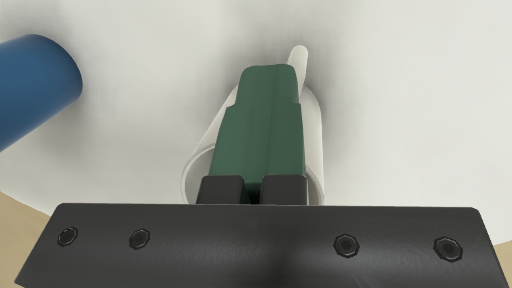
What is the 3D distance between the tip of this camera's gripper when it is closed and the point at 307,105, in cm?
10.8

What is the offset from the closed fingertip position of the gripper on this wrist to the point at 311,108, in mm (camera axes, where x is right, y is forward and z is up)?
(34, 107, 10)

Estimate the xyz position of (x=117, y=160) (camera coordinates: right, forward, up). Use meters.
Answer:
(-0.151, 0.344, -0.018)

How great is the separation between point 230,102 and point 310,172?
86 millimetres

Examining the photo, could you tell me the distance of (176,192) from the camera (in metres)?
0.35

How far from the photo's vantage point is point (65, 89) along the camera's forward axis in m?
0.28

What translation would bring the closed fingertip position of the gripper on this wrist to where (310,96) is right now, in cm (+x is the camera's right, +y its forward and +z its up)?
(3.6, 12.2, 2.1)

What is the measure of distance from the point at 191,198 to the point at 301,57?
114mm

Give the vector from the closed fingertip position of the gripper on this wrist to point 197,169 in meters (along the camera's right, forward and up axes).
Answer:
(-0.048, 0.090, -0.035)

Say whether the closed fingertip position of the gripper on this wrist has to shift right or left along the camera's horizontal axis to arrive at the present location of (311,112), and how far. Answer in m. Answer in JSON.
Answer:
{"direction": "right", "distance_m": 0.033}

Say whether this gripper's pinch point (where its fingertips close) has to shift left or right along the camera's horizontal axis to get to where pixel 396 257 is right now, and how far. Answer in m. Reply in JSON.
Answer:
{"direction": "right", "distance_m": 0.018}

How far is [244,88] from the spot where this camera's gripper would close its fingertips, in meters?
0.03

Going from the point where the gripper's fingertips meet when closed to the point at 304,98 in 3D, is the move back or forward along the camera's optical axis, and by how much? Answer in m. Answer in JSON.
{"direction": "forward", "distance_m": 0.109}

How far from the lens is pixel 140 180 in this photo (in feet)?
1.16

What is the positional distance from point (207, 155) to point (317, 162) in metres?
0.09

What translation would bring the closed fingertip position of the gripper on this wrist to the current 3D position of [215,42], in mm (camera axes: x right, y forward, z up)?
(-40, 124, 64)

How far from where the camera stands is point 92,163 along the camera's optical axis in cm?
35.3

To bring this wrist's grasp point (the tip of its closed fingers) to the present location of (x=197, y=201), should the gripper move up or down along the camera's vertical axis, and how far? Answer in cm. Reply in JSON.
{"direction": "down", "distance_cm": 3.1}

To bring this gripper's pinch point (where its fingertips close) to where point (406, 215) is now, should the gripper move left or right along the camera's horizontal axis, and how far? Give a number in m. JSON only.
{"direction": "right", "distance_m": 0.022}

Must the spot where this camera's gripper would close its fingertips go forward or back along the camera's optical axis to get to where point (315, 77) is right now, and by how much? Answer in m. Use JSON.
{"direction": "forward", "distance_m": 0.125}
